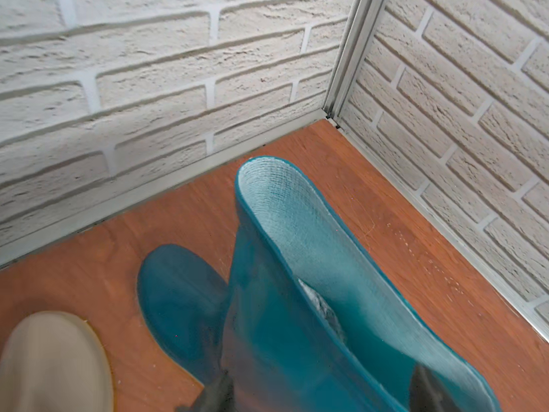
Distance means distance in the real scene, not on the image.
I'm wondering how far the point at (202, 349) is from the point at (492, 48). Round it.
=> approx. 50 cm
closer to camera: the point at (46, 48) or the point at (422, 377)?
=> the point at (422, 377)
How far apart are the point at (531, 5) and the point at (101, 21) in real space, point to point? Round it.
=> approx. 47 cm
depth check: the point at (101, 21) vs the point at (330, 90), which is farther
=> the point at (330, 90)
Along the viewing direction, how far away is the point at (531, 5)? Round it.
=> approx. 35 cm
The point at (202, 349) — depth? Round it.
=> approx. 38 cm
Between the point at (46, 48) and the point at (422, 377), how far is it? Round it.
=> approx. 37 cm
Range to the point at (492, 48)? Round it.
=> approx. 40 cm
